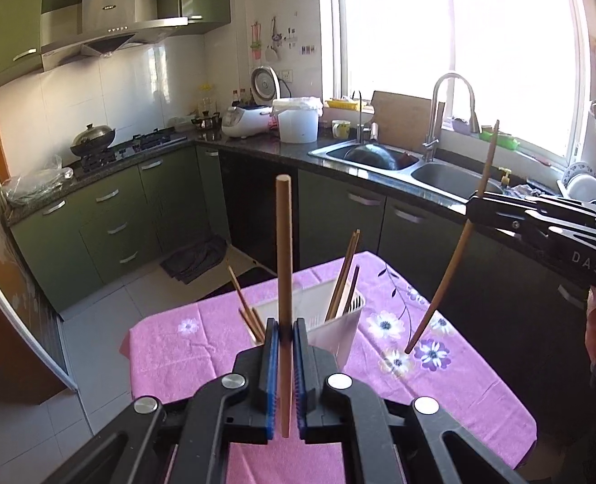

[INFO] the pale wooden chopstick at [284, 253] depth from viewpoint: 10.6 centimetres
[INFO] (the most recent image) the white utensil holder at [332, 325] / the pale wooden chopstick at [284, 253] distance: 23.3 centimetres
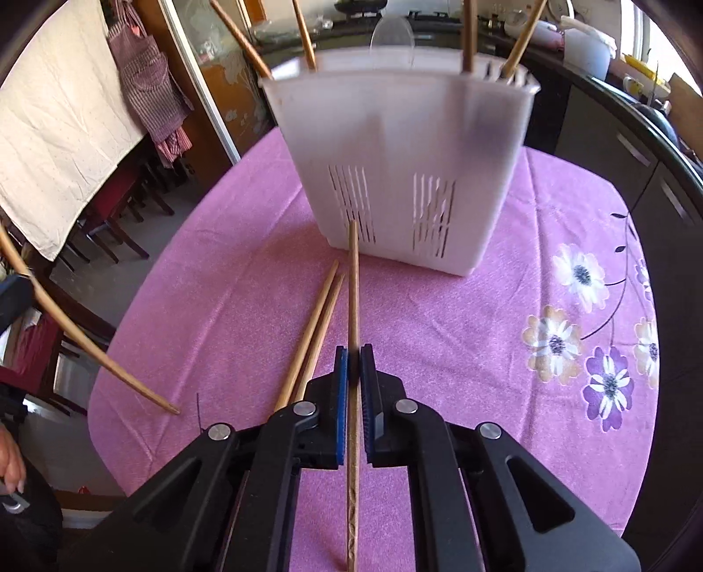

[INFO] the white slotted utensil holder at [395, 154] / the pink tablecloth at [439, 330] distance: 12.5 centimetres
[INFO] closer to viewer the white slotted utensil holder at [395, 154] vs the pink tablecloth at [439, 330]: The white slotted utensil holder
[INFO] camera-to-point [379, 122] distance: 11.4 centimetres
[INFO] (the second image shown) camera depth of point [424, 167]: 13.0 centimetres
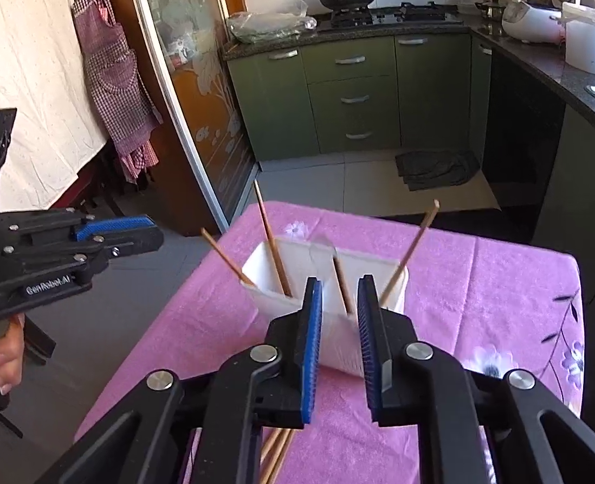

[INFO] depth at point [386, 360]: 7.8 centimetres
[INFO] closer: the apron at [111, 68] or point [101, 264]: Point [101, 264]
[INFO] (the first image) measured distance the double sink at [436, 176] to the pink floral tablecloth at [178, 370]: 116.1 centimetres
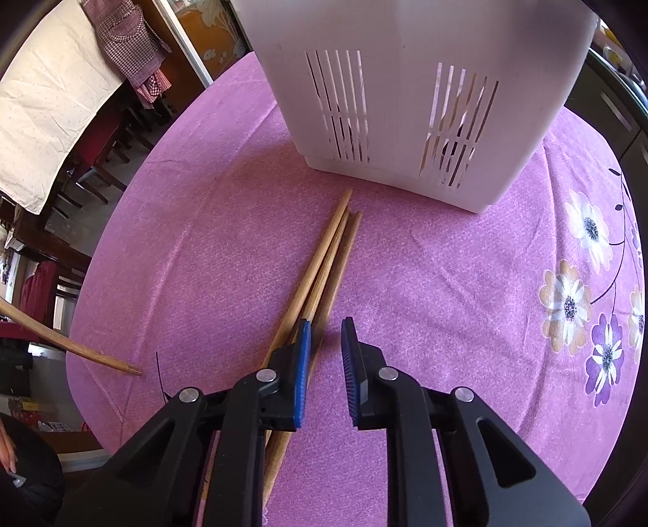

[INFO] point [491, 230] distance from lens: 13.2 centimetres
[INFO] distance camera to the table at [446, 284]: 12.9 centimetres
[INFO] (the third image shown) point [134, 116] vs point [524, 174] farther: Point [134, 116]
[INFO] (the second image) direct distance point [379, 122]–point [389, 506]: 22.3 centimetres
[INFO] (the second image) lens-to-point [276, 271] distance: 24.1 centimetres
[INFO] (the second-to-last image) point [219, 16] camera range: 148.2 centimetres
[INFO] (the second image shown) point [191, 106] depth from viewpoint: 83.5 centimetres
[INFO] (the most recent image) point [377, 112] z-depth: 9.6 centimetres
